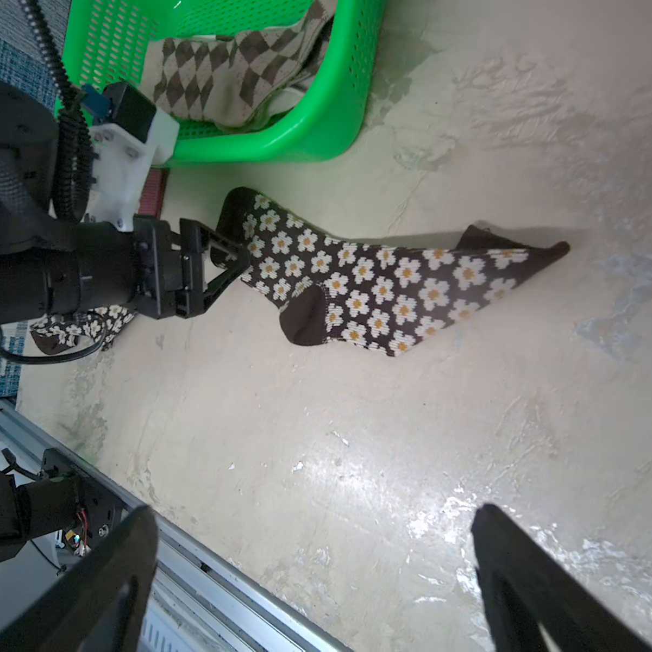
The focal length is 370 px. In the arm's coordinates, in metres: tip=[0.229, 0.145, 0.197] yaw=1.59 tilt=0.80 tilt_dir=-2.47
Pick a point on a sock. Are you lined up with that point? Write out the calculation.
Sock: at (369, 295)
Going straight down, the gripper lands at: (460, 438)
Offset right in the image ≈ -0.061 m
Offset up in the image ≈ 0.099 m
Image right, in the arm's axes = (cos(yaw), sin(yaw)) = (cos(1.59), sin(1.59)) = (-0.019, 1.000)
Image up, in the arm's axes = (-sin(yaw), cos(yaw)) = (-1.000, -0.019)
Move = offset right × image right + offset up × image up = -0.061 × (-0.019, 1.000) + 0.099 × (-1.000, -0.019) = (-0.098, -0.063) m
New position = tip + move = (0.229, 0.145) + (-0.098, -0.063) = (0.131, 0.082) m
Length of the move = √((-0.098)² + (-0.063)²) = 0.117 m
Lined up (within 0.02 m)? 0.117 ≥ 0.02, so no
